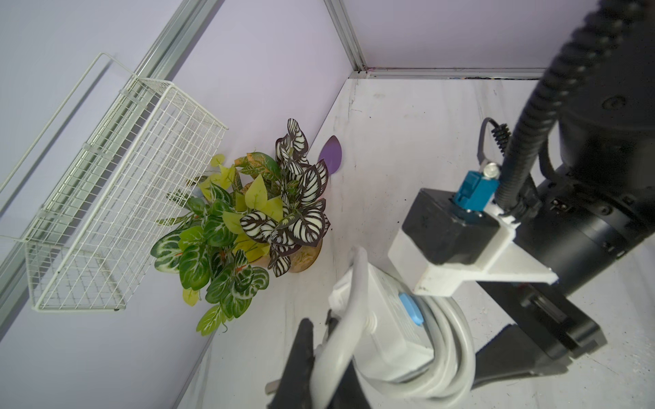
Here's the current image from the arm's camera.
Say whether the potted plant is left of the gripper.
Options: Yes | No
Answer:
Yes
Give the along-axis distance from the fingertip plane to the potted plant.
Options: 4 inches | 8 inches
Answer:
8 inches
